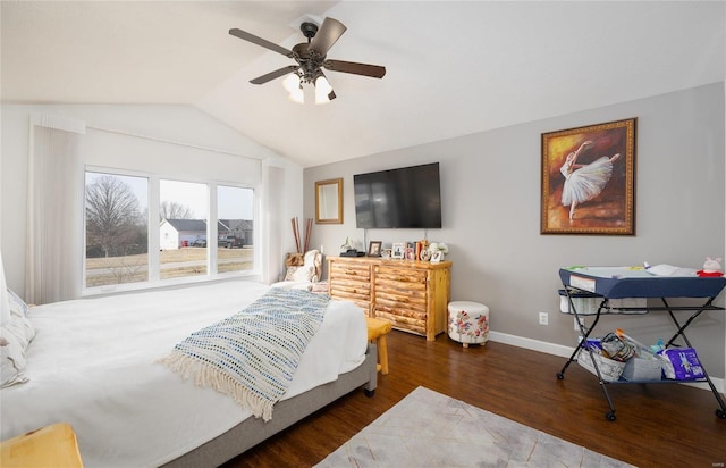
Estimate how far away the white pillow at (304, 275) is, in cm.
493.4
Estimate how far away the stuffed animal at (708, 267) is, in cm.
209.8
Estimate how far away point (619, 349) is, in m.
2.221
